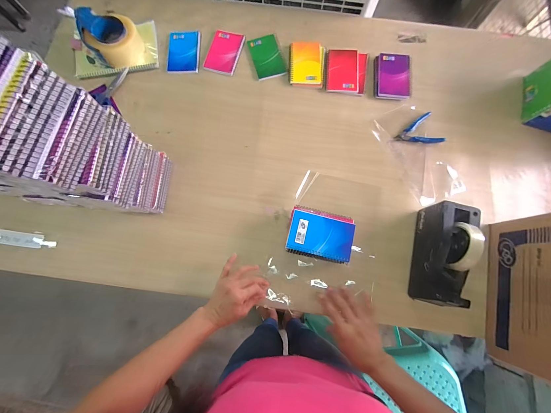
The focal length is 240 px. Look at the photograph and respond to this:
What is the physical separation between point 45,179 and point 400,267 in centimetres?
64.3

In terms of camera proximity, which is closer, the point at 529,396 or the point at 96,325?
the point at 529,396

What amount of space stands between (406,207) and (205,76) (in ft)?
2.06

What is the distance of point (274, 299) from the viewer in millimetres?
506

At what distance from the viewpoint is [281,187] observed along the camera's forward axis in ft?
1.89

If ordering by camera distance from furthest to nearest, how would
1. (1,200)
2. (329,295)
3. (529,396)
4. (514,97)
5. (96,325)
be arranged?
1. (96,325)
2. (529,396)
3. (514,97)
4. (1,200)
5. (329,295)

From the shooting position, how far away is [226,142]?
1.985ft

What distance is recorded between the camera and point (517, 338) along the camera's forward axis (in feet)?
1.44

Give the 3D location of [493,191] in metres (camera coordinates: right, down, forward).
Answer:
(0.538, -0.036, 0.582)

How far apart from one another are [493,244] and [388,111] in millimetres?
407

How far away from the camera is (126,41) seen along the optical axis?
63.4 centimetres

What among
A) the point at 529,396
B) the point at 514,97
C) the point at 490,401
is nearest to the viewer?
the point at 514,97

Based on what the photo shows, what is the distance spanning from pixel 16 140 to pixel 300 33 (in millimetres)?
708

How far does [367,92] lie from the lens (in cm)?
64.0

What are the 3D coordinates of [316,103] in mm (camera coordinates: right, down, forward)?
(110, -278, 633)

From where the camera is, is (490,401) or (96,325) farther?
(96,325)

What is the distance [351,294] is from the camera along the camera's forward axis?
0.49 m

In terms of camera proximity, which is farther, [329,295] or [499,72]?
[499,72]

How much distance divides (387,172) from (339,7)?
528 mm

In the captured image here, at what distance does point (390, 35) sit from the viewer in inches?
28.05

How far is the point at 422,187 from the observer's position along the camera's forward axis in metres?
0.58

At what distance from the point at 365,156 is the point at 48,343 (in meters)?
2.00

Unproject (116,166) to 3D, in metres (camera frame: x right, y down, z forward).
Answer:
(-0.267, -0.067, 0.397)
